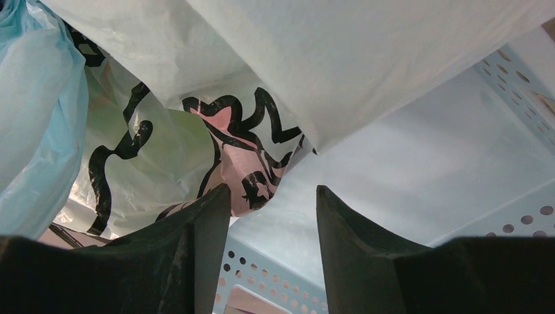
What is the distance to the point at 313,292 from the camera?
34.1cm

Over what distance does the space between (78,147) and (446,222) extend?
0.296 metres

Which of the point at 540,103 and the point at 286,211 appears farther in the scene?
the point at 286,211

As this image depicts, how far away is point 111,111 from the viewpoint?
18.2cm

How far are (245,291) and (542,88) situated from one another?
11.02 inches

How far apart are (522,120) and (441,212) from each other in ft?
0.328

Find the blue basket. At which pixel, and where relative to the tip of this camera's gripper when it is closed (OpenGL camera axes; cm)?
[426,164], offset (12.6, 1.1, -8.7)

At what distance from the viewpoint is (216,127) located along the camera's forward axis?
153 mm

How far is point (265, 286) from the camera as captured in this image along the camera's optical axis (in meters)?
0.305

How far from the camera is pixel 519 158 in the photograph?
221 mm

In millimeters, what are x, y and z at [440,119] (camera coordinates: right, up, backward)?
(119, 27, -213)

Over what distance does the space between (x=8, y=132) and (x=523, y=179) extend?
0.341m

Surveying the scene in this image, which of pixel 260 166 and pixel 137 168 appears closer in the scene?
pixel 260 166

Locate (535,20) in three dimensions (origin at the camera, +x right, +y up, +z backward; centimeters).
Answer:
(9.3, 5.0, -10.3)

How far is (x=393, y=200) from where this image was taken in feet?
0.859

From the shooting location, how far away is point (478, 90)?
19.7 centimetres

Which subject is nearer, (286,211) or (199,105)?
(199,105)

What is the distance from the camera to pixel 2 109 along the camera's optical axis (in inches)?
5.10
